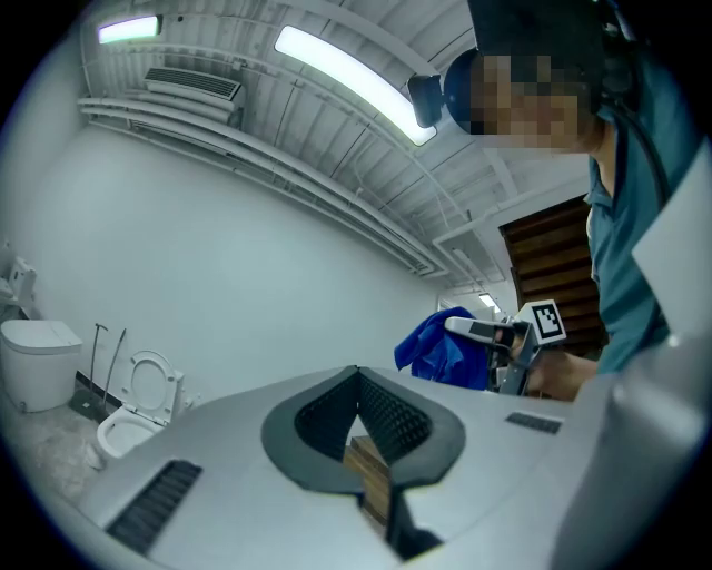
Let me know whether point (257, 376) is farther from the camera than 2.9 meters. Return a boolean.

False

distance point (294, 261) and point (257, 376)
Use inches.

~45.2 inches

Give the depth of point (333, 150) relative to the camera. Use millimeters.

~1456 millimeters

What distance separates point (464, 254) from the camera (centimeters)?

~208.4 centimeters

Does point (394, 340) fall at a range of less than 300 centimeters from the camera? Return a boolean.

True

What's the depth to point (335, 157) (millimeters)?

~1525 millimeters

